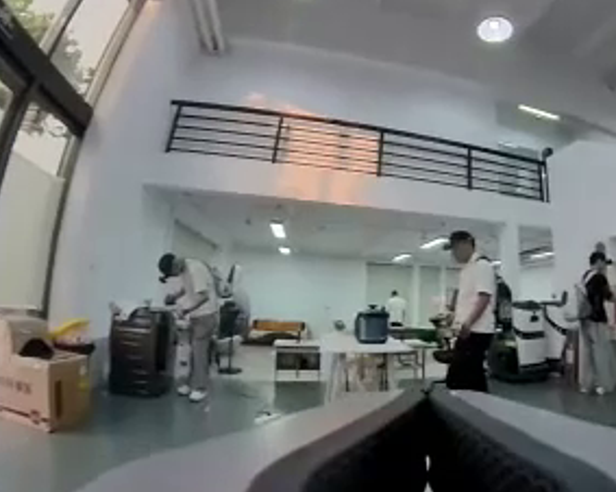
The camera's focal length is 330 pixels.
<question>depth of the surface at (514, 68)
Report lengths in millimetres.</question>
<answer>I'd say 4352 mm.</answer>
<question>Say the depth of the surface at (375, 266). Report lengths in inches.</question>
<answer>About 247.1 in from the camera.</answer>
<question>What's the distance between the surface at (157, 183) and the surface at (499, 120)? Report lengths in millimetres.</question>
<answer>That's roughly 5273 mm.</answer>
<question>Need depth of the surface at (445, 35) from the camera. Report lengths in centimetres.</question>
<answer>443.6 cm from the camera.</answer>
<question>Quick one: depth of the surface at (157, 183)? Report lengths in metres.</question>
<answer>4.361 m.</answer>
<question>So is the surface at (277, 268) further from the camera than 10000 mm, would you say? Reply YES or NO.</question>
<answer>NO</answer>
